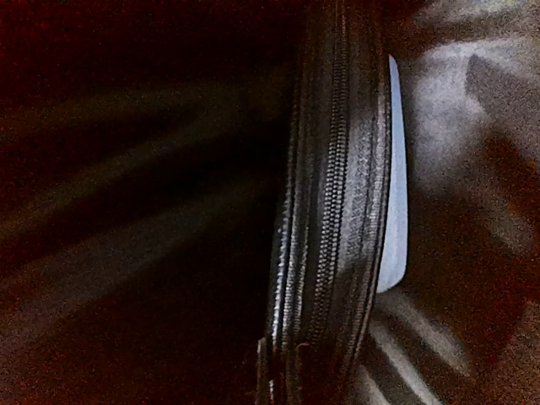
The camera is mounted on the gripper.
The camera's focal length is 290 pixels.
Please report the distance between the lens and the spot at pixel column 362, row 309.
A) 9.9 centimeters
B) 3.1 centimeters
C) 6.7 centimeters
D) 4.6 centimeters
A)
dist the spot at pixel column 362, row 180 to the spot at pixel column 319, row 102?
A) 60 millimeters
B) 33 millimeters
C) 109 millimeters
B)
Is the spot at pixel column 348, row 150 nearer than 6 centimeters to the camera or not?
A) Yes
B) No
B)
